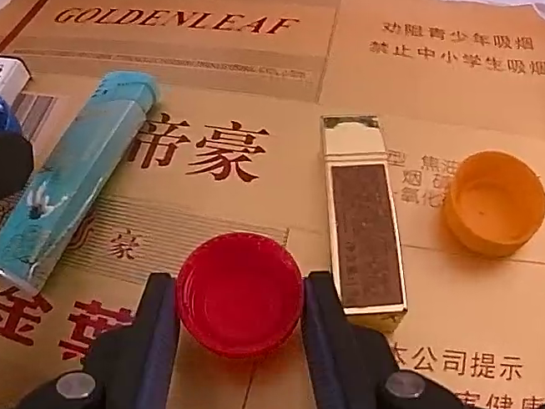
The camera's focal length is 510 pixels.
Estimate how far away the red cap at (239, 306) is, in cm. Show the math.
Real span ≈ 3.1 cm
Edges: (239, 231), (239, 360)
Span in the image = 360 - 231 = 129 px
Depth = focal length * real span / span in the image = 510 * 3.1 / 129 = 12.3 cm
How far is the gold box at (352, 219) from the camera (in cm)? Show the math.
Real span ≈ 1.8 cm
Edges: (328, 222), (396, 215)
Span in the image = sqrt((396 - 328)^2 + (222 - 215)^2) = 68 px
Depth = focal length * real span / span in the image = 510 * 1.8 / 68 = 13.5 cm
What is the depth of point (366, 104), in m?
0.17
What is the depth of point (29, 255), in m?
0.14
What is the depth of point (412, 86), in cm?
17.8
